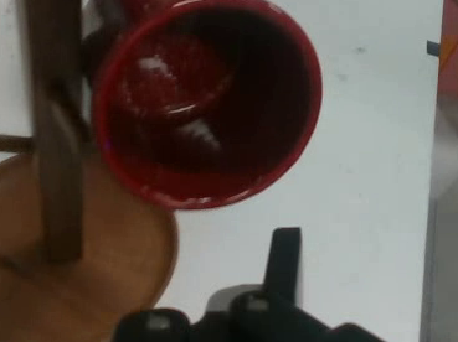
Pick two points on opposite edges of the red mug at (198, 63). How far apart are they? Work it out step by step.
Actual size: about 10.6 cm
Edges: (86, 65), (318, 62)
Apparent size = sqrt((318 - 86)^2 + (65 - 62)^2) = 232 px
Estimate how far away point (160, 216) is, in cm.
53.7
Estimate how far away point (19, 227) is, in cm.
51.0
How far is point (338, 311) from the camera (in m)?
0.544
